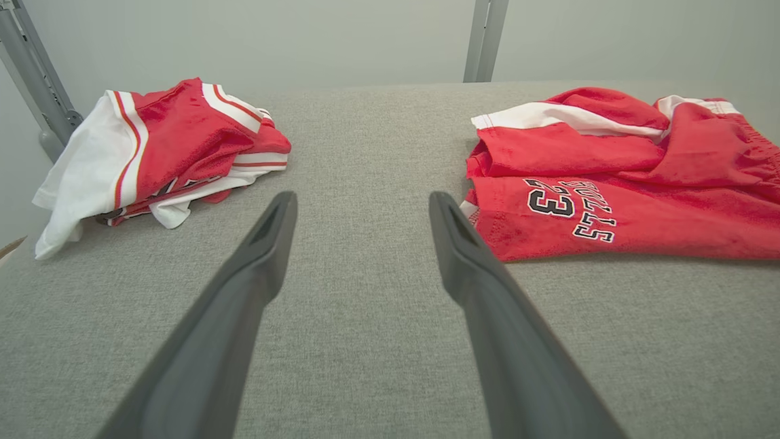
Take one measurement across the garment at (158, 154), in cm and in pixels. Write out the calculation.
True span: about 19.8 cm
Edges: (44, 182), (273, 127)
Apparent span = sqrt((273 - 44)^2 + (182 - 127)^2) = 236 px
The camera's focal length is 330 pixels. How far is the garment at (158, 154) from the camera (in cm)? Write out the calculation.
Distance = focal length * true span / apparent span = 330 * 19.8 / 236 = 27.7 cm
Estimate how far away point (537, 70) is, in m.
0.815
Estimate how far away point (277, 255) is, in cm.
8.2
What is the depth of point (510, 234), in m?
0.223
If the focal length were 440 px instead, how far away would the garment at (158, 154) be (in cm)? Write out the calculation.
Distance = focal length * true span / apparent span = 440 * 19.8 / 236 = 36.9 cm
